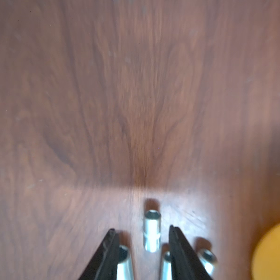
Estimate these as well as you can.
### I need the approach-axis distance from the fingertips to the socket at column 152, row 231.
0.020 m

